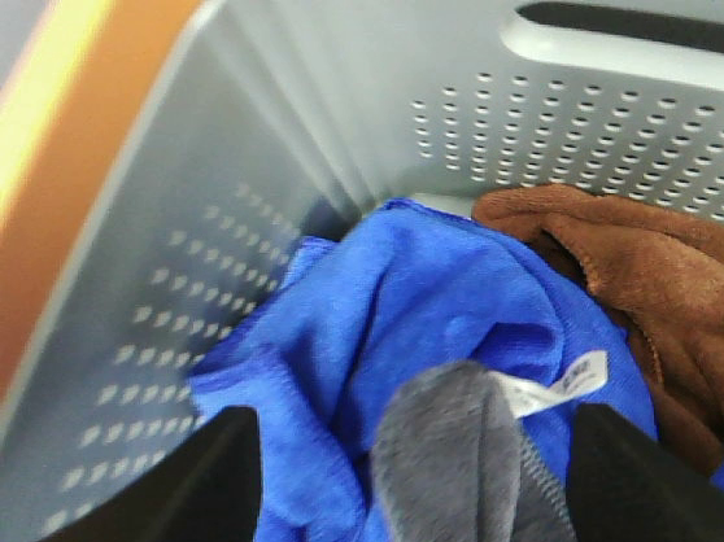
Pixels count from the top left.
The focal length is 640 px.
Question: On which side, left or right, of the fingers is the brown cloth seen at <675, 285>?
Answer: right

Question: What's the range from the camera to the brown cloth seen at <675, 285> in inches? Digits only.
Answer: 9.5

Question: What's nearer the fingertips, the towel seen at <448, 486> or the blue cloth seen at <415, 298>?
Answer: towel

